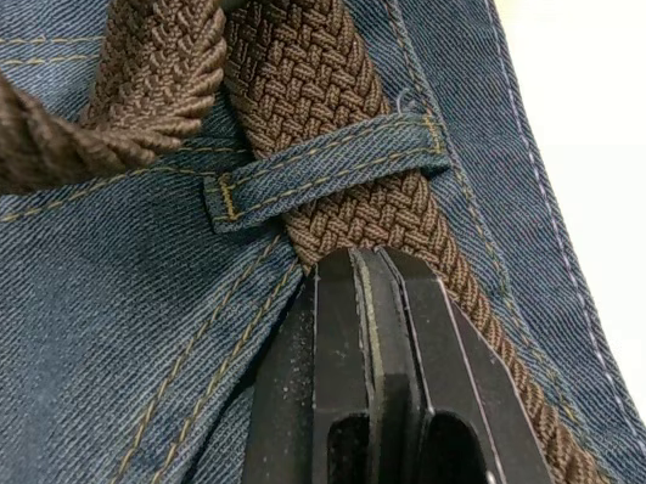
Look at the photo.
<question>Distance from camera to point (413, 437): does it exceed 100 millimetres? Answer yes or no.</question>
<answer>no</answer>
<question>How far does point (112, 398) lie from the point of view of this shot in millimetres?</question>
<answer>81 millimetres</answer>
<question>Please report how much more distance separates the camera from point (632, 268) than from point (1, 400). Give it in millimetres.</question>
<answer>27 millimetres</answer>
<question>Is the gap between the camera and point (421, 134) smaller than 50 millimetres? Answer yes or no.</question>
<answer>no</answer>
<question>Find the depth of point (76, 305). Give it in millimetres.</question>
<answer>90 millimetres</answer>
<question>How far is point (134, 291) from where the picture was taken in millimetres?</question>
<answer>91 millimetres</answer>
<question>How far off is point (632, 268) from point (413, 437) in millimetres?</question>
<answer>84 millimetres</answer>
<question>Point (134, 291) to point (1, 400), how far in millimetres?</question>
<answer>28 millimetres</answer>
